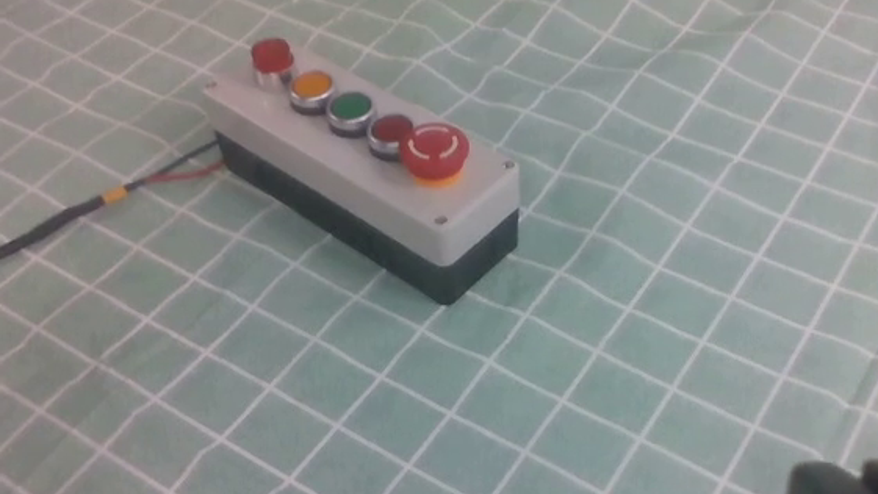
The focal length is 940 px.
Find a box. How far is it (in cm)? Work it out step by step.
Pixel: (360, 171)
Edge pixels: (221, 70), (510, 252)
Size in pixels = √((510 - 221)² + (252 - 70)²) = 342 px
Physical size ≈ 21.3 cm
Distance from the camera = focal length · physical size / size in pixels = 940 · 21.3 / 342 = 58.5 cm
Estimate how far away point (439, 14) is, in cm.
74.4
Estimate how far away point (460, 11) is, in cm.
74.7
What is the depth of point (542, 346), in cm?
54.5
